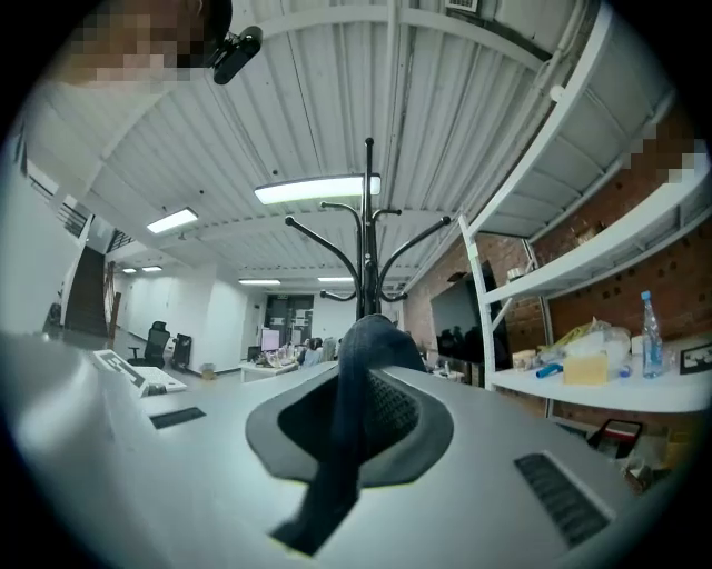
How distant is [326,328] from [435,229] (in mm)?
4848

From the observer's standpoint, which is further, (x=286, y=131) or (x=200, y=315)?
(x=200, y=315)

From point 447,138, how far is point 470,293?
1422 mm

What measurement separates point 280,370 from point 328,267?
8.313ft

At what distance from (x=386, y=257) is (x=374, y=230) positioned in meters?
3.132

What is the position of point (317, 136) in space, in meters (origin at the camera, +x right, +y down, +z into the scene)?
(-0.341, -1.285, 1.201)

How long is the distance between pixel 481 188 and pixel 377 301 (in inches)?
65.72

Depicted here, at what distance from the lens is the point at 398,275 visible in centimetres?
380.8

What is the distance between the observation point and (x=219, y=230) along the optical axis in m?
2.204

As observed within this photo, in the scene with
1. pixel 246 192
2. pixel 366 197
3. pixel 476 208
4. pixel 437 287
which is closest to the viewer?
pixel 366 197

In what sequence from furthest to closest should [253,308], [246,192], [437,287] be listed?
[253,308] → [437,287] → [246,192]

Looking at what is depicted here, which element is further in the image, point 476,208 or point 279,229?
point 279,229

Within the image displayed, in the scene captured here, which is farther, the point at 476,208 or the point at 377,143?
the point at 476,208

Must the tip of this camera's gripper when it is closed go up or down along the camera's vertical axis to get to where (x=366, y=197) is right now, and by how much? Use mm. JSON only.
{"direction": "up", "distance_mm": 277}

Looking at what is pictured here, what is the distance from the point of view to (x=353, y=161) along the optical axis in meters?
1.470

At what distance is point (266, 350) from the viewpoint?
7.668ft

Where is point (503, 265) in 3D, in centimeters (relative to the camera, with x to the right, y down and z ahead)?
(136.1, -14.3, 125.6)

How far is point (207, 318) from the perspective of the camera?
116.29 inches

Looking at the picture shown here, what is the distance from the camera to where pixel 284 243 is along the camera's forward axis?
116.00 inches

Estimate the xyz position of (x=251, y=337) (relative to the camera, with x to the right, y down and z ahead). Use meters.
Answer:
(-3.239, 1.773, 4.602)

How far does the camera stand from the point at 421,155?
4.470 feet

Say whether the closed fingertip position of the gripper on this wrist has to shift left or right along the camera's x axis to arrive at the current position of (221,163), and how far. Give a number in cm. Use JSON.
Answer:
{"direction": "left", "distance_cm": 143.2}

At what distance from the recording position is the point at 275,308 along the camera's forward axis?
5042 millimetres

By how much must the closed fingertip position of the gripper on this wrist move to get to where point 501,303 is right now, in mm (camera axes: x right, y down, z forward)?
(897, 91, 730)

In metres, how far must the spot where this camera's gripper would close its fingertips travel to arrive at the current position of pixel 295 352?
3.160

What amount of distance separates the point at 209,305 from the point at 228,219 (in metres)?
2.177

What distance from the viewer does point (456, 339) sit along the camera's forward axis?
1.401m
